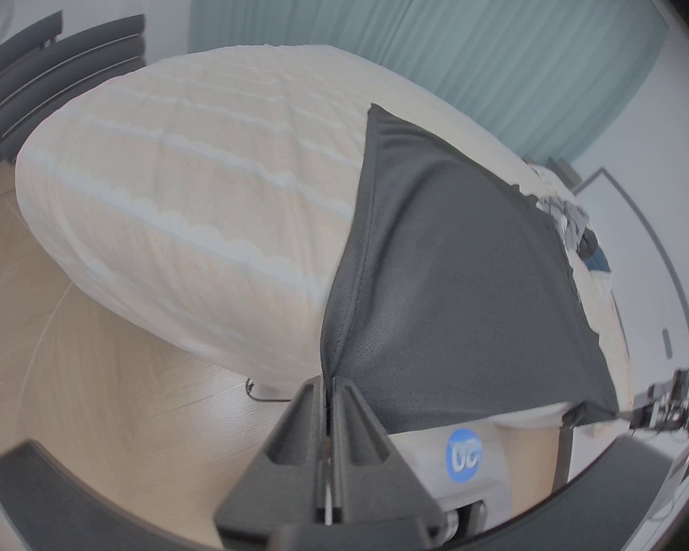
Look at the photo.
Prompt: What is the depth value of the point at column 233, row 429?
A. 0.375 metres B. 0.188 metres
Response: A

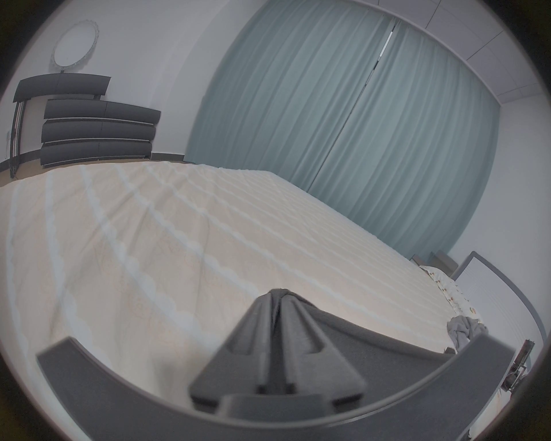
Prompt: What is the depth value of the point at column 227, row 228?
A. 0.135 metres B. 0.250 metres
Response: B

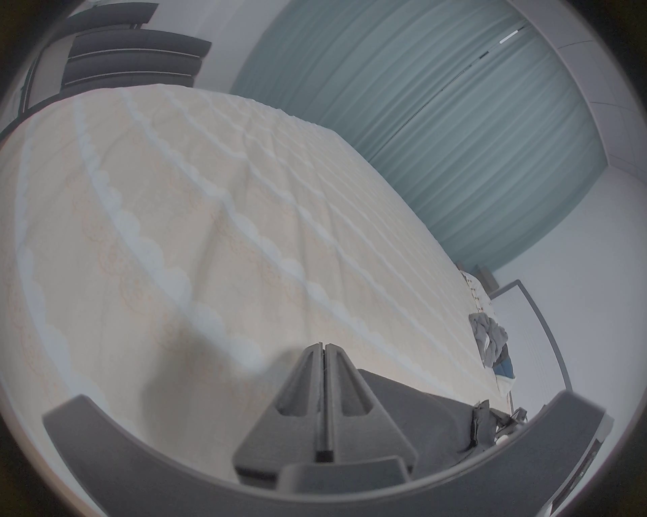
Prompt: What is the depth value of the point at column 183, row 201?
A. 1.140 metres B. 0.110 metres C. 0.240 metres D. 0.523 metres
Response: B

